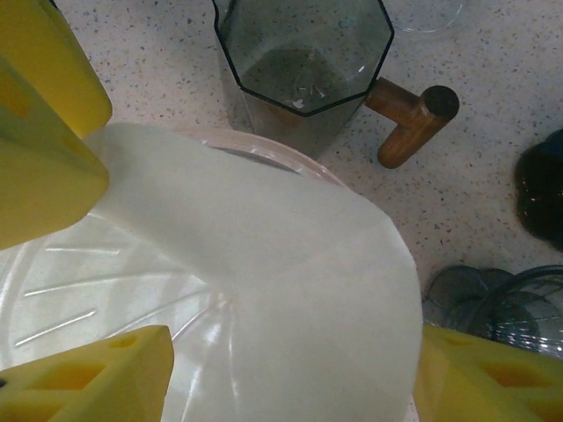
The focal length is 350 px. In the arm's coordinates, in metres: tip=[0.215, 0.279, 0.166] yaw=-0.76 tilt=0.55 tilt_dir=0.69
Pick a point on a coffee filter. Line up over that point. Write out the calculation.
Coffee filter: at (289, 289)
Going straight down, the gripper lands at: (287, 342)
Offset right in the picture ≈ 0.000 m
Offset up in the picture ≈ 0.016 m
Picture right, in the arm's axes = (cos(yaw), sin(yaw)) = (cos(-0.76), sin(-0.76)) = (0.725, -0.689)
Picture up, in the arm's axes = (-sin(yaw), cos(yaw)) = (0.689, 0.725)
Move = offset right * picture right + offset up * picture up = 0.000 * (0.725, -0.689) + 0.016 * (0.689, 0.725) = (0.011, 0.012) m
Target = tip + move = (0.215, 0.279) + (0.011, 0.012) = (0.226, 0.291) m
Distance to move = sqrt(0.011^2 + 0.012^2) = 0.016 m
Lined up already (within 0.02 m)? 0.016 < 0.02, so yes
